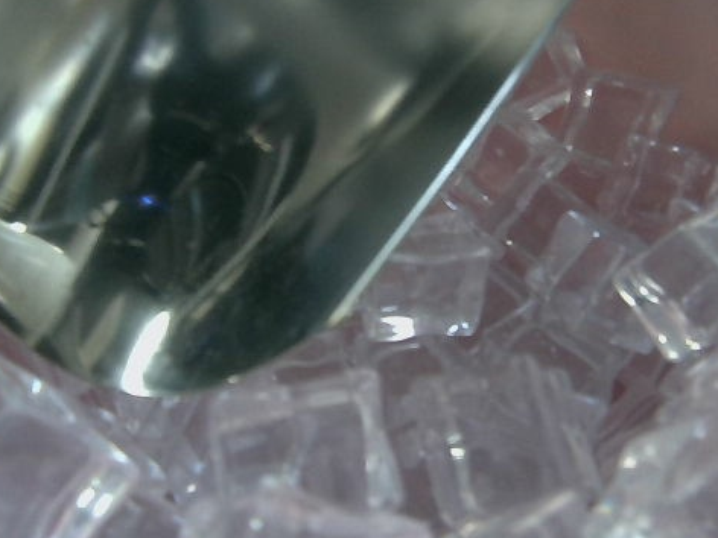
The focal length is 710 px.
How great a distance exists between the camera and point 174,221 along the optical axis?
100 millimetres

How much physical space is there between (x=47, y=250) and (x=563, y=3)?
0.282 ft

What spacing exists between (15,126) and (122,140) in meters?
0.01

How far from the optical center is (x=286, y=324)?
0.308ft

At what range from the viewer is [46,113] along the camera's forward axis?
0.10 meters

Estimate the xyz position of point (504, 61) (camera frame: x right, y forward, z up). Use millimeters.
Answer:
(22, 107, 32)

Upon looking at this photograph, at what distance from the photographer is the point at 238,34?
0.354 ft

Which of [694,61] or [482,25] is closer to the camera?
[482,25]

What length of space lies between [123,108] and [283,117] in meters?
0.02

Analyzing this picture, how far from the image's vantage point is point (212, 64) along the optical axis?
107 millimetres

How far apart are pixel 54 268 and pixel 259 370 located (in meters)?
0.03

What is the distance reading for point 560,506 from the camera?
0.08 metres

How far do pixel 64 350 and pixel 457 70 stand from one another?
0.229ft

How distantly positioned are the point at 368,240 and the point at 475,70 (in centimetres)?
3.3

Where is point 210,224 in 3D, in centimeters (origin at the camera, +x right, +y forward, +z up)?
(-2.1, 10.0, 0.6)

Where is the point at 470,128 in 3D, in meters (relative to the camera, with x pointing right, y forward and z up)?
(0.016, 0.104, 0.021)

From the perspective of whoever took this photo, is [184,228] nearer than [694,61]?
Yes

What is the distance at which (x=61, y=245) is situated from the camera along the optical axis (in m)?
0.10

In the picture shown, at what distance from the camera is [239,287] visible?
0.315ft

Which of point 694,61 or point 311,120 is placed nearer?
point 311,120

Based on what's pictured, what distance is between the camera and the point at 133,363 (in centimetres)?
9.3
